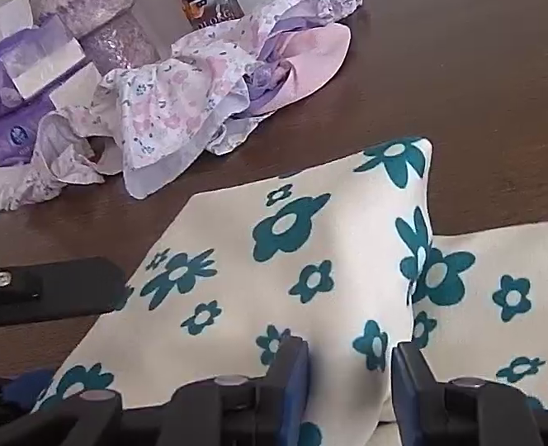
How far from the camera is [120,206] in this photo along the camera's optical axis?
45.8cm

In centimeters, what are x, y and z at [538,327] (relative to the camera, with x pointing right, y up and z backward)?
(7.9, -3.2, -17.2)

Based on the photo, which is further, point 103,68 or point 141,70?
point 103,68

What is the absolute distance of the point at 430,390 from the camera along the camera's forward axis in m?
0.101

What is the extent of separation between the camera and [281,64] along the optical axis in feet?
1.491

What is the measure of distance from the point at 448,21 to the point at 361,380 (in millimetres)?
389

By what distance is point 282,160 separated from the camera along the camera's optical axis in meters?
0.390

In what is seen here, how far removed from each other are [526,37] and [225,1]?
420 millimetres

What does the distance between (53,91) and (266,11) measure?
0.286 meters

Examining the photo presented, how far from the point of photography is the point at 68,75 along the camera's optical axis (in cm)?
64.6

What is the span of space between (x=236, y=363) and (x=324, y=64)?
13.45 inches

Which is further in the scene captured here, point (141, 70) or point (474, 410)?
point (141, 70)

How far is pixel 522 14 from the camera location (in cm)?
41.1

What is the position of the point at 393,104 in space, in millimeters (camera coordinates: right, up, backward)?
(75, 76, -383)

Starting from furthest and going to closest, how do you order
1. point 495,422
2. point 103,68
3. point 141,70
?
point 103,68, point 141,70, point 495,422

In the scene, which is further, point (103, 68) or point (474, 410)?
point (103, 68)

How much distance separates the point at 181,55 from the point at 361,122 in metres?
0.184

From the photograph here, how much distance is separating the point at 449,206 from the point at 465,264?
0.221ft

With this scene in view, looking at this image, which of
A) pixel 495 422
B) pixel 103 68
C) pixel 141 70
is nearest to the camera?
pixel 495 422

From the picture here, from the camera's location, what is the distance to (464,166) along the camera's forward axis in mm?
290

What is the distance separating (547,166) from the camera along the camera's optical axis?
10.21 inches

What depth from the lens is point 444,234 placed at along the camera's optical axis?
257mm

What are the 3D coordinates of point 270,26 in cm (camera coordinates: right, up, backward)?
(-0.5, 14.7, -45.0)
